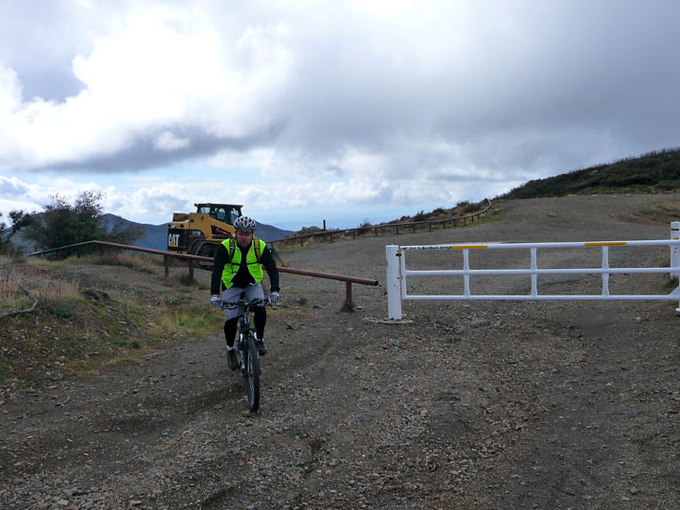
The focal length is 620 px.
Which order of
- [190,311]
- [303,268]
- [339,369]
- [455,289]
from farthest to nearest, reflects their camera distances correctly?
[303,268] > [455,289] > [190,311] > [339,369]

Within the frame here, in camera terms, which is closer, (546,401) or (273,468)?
(273,468)

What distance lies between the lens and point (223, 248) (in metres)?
6.62

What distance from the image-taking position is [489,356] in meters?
7.83

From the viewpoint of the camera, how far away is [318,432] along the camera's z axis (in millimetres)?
5402

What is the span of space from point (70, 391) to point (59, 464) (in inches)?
74.4

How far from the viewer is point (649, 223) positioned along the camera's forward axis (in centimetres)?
3391

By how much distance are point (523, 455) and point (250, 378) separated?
2594 mm

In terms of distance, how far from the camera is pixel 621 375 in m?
6.81

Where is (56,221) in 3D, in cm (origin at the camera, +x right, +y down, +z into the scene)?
(-1298, -153, 2837)

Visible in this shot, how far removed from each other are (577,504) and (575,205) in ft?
129

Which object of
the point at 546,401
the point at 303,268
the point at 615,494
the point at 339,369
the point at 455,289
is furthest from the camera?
the point at 303,268

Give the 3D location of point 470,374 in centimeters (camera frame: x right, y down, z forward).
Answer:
(150, 137, 705)

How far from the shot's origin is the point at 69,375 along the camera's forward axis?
7.11 metres

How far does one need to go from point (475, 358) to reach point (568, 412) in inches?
78.7

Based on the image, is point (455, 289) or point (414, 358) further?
point (455, 289)

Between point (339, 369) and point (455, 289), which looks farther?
point (455, 289)

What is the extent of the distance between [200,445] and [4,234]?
2120cm

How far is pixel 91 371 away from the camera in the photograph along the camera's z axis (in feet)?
24.1

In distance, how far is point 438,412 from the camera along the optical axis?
19.1ft

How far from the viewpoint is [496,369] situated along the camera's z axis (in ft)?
23.8

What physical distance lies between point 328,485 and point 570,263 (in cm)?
1465

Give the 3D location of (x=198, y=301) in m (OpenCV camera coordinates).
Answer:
(-2.73, 0.91, 11.96)
